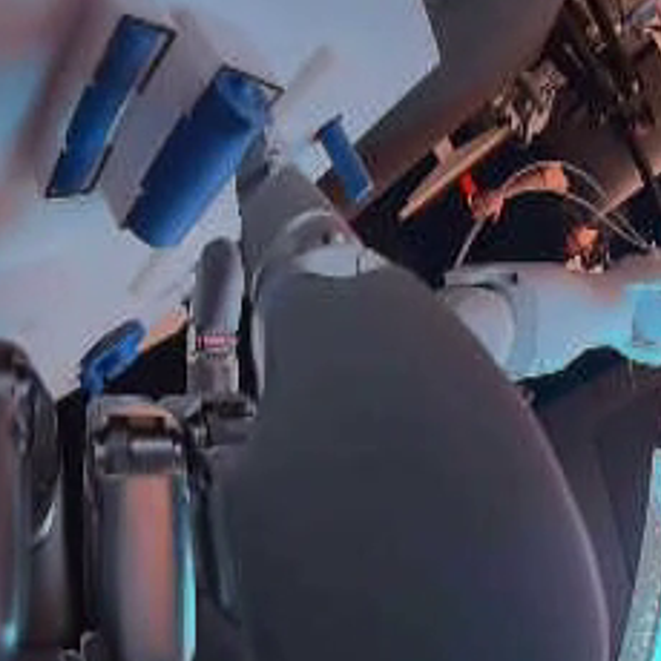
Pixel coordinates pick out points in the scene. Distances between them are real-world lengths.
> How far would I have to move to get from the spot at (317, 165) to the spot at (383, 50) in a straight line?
About 4.2in, straight-line.
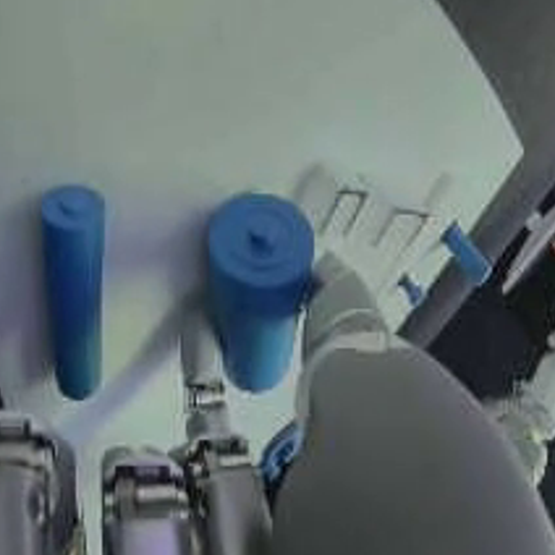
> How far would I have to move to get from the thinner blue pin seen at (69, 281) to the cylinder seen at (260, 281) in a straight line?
About 2.1in, straight-line.
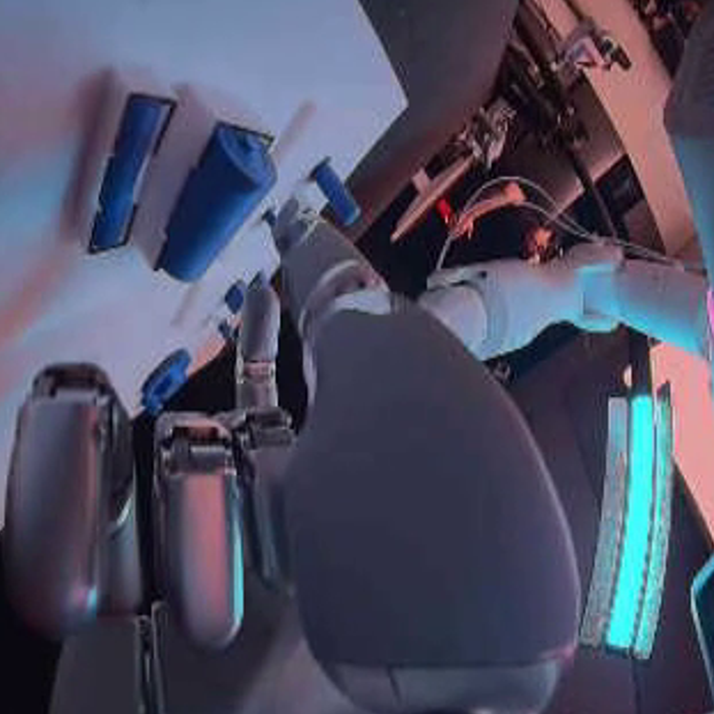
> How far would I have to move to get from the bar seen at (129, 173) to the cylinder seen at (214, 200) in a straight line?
About 1.4in, straight-line.
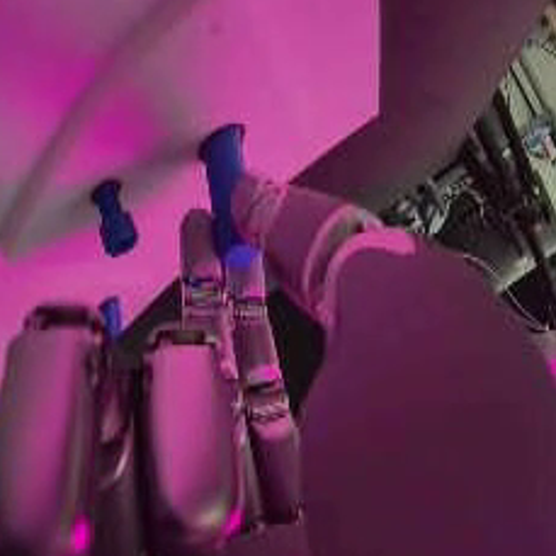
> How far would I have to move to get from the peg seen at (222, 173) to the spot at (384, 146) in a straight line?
About 8.8in, straight-line.
